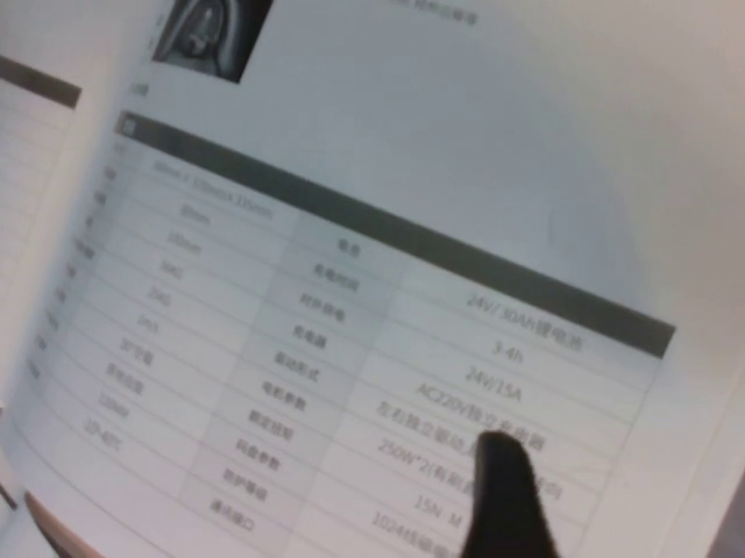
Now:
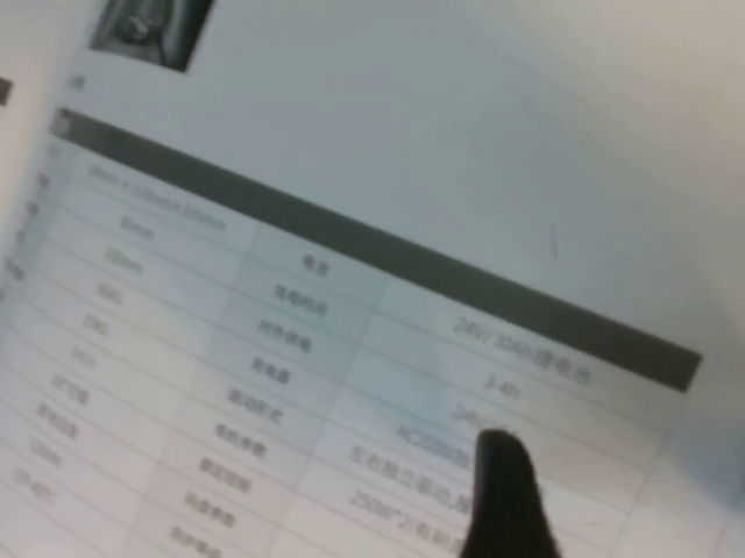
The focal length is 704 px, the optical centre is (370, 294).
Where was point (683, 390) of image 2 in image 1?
[660, 356]
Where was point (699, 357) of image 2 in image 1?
[673, 329]
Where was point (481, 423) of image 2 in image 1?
[488, 387]
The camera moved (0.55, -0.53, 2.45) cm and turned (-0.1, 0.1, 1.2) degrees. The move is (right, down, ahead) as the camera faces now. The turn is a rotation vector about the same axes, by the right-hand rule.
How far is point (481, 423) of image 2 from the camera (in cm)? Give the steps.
Match in image 1: (488, 387)
Lens distortion: small
Corrected for the turn = (488, 387) rotated by (0.1, -0.1, -1.2) degrees = (489, 383)
Disparity in y = 383 - 423 = -40 px
Pixels from centre = 383 - 294 = 89 px
Depth = (focal length * move down - pixels from centre * move ahead) / disparity = (704 * (-0.53) - 89 * 2.45) / (-40) = (-373.12 - 218.05) / (-40) = -591.17 / (-40) = 14.8 cm
